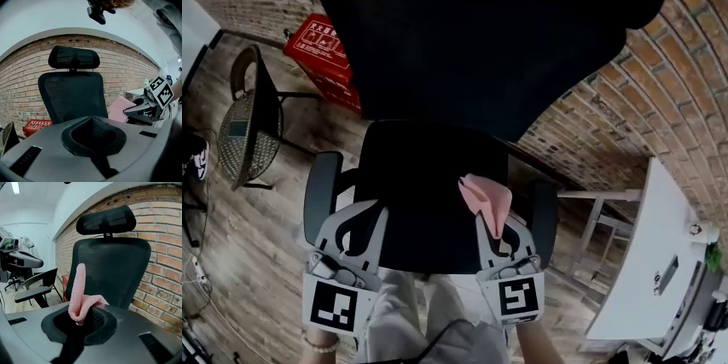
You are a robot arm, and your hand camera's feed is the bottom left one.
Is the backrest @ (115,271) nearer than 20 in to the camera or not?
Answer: Yes.
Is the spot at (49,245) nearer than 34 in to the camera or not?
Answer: No.
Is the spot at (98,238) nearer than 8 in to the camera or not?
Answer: No.
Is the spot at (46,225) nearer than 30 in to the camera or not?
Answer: No.
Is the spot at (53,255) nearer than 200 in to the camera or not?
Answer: Yes.
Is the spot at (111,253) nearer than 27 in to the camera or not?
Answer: Yes.
